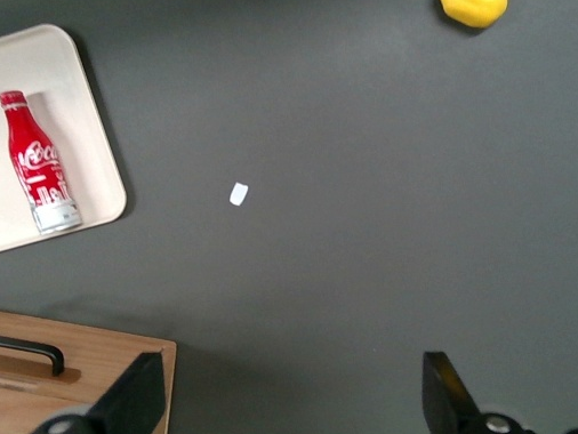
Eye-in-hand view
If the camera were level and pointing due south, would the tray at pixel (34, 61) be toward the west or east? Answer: East.
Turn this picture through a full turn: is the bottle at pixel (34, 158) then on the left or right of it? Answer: Left.
